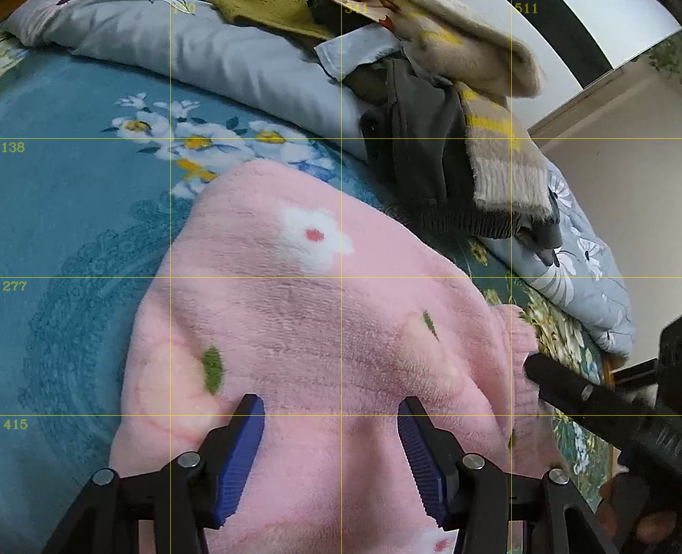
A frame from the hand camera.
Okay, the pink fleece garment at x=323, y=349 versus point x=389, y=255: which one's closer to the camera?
the pink fleece garment at x=323, y=349
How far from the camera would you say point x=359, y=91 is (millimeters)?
331 mm
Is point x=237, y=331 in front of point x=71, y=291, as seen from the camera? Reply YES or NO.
YES
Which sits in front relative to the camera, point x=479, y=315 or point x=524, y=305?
point x=479, y=315
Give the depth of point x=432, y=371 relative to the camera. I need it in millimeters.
125 mm
